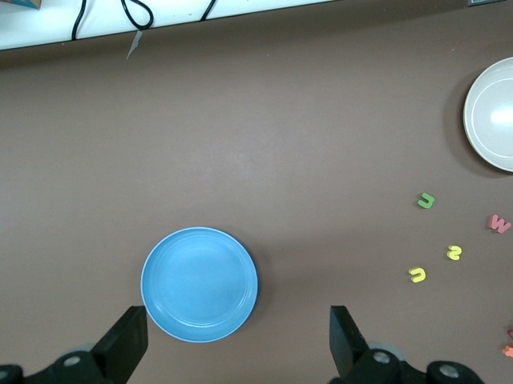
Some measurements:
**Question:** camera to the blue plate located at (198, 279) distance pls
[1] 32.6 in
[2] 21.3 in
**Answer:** 2

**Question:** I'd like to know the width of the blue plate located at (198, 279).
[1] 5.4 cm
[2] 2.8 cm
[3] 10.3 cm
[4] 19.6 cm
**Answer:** 4

